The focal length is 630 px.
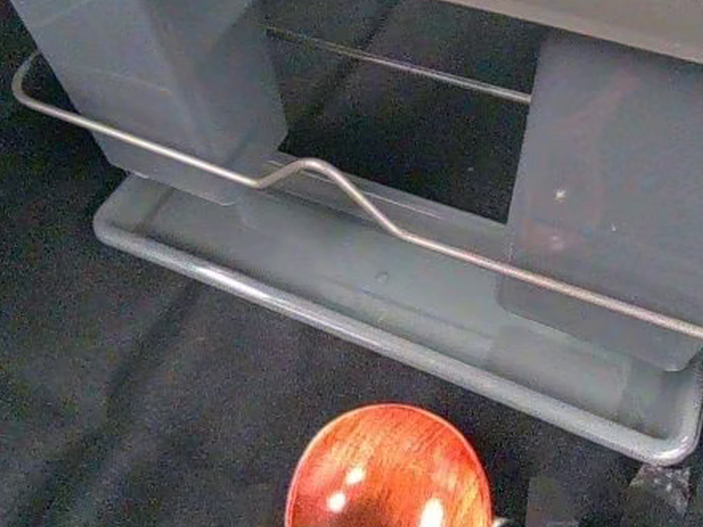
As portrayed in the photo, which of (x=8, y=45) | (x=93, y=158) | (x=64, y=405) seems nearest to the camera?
(x=64, y=405)

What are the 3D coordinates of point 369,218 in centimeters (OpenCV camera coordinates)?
(0.7, -1.8, 25.5)

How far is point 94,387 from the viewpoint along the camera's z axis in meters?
0.233

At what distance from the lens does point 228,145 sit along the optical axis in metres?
0.201

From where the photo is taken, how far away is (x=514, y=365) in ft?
0.718

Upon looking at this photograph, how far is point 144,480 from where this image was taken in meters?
0.216

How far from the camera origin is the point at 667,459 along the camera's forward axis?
0.188 meters

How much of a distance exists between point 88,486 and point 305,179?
0.465ft

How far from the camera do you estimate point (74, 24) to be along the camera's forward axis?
0.562ft

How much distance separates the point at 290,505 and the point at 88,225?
155 mm

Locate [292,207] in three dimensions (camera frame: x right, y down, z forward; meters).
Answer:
(-0.024, -0.023, 0.261)

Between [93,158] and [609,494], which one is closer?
[609,494]

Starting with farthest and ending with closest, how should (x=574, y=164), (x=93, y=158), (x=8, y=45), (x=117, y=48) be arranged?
(x=8, y=45), (x=93, y=158), (x=117, y=48), (x=574, y=164)

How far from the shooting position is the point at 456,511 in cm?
18.1

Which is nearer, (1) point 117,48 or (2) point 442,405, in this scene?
(1) point 117,48

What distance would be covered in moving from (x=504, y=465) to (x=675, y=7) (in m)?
0.158

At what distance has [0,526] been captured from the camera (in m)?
0.213

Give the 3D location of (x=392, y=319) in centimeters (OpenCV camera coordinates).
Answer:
(1.5, 2.1, 23.3)

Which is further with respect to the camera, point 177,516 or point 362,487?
point 177,516

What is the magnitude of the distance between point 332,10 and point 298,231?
148mm

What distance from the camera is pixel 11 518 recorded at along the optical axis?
21.4 centimetres

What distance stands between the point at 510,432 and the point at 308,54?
0.691ft

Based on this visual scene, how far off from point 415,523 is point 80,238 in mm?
180
